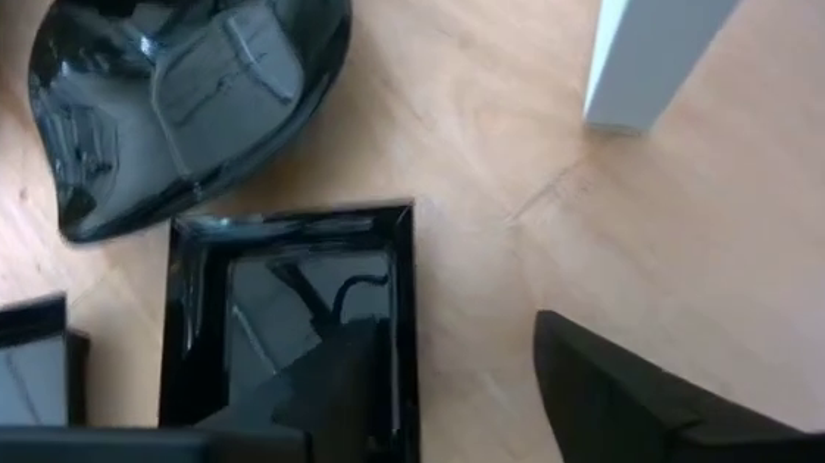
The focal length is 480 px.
the square plate at (293, 343) horizontal offset from tool tip: 3.8 cm to the left
camera range to the square plate at (293, 343): 11.5 cm
hand-cam up/down offset from the gripper's centerline to the square plate at (293, 343): 0.6 cm down
